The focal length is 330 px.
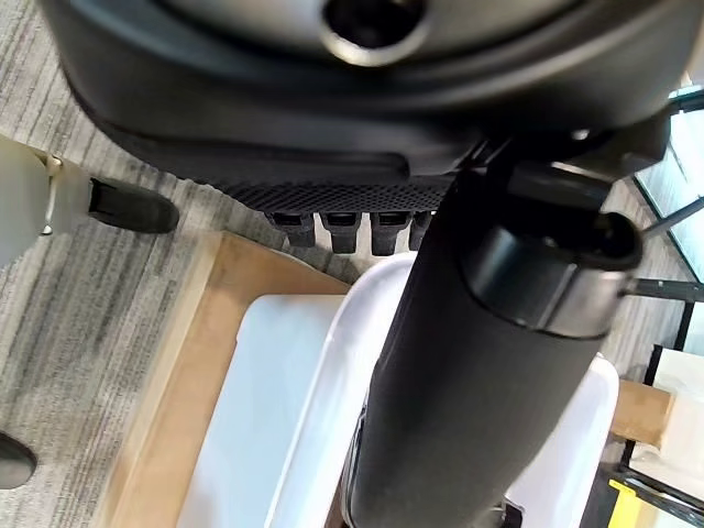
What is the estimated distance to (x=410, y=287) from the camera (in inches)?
2.45

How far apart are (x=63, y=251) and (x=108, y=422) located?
0.890ft

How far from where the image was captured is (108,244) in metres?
0.492

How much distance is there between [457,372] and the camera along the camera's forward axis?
0.178 feet

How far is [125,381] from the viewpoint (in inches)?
20.74

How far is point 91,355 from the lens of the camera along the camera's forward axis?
0.500 metres

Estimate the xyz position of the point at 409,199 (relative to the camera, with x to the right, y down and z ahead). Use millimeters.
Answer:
(11, -21, 91)

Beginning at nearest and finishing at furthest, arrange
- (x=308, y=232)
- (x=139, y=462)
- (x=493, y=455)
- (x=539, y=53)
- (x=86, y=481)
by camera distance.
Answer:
(x=539, y=53) → (x=493, y=455) → (x=308, y=232) → (x=139, y=462) → (x=86, y=481)

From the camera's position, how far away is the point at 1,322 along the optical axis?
443mm

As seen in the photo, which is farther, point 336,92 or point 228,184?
point 228,184

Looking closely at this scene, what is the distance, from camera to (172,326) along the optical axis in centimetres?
49.7

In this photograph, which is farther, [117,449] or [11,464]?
[117,449]

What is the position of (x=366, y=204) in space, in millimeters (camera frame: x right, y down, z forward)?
(0, -21, 95)

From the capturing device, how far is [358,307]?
0.172 meters

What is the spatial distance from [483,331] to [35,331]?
640 millimetres

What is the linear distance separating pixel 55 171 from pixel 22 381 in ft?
0.997

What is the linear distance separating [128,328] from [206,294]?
18.8 centimetres

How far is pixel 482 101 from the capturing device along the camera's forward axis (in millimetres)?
42

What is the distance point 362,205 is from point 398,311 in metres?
0.042

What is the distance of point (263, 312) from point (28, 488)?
1.462ft

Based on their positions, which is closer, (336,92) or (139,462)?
(336,92)

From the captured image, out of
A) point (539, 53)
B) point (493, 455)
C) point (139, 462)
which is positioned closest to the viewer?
point (539, 53)

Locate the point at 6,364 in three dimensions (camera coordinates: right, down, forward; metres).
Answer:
(-0.497, 0.121, 0.448)
